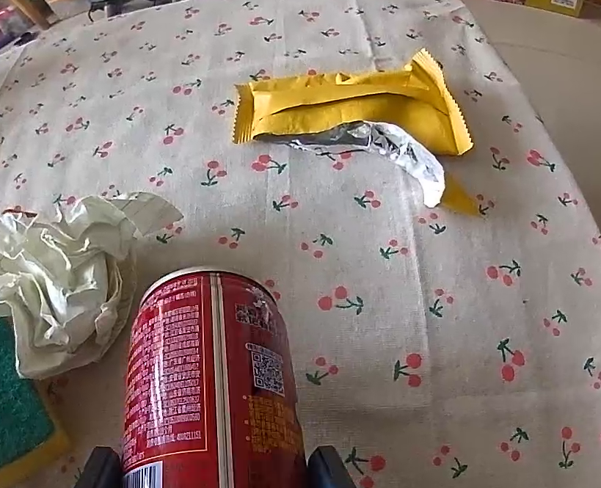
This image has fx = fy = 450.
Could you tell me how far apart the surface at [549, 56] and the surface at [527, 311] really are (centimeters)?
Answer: about 88.2 cm
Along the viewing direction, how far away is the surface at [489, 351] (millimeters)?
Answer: about 175 mm
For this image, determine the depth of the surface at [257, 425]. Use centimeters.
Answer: about 9.4 cm
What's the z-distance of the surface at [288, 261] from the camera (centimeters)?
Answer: about 20.4 cm
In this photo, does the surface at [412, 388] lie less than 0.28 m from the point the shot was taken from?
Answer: yes
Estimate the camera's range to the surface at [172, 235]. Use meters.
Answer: about 0.218 m
